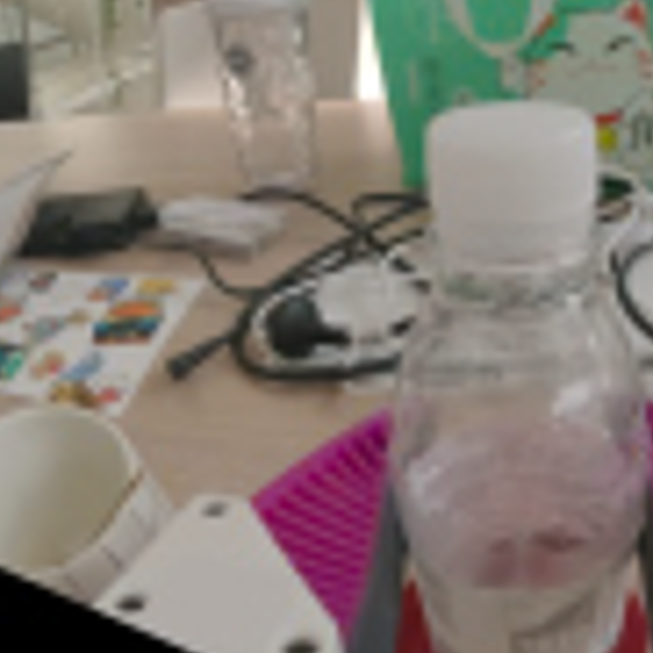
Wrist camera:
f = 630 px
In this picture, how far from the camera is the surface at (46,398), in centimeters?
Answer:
approximately 34.8 centimeters
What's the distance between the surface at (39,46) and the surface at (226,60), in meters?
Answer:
approximately 4.599 meters
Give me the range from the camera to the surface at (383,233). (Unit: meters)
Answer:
approximately 0.456 meters
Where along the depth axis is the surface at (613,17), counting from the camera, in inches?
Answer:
approximately 14.2 inches
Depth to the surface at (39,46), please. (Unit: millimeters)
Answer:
approximately 4111 millimeters
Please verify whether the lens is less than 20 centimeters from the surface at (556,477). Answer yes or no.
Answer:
yes
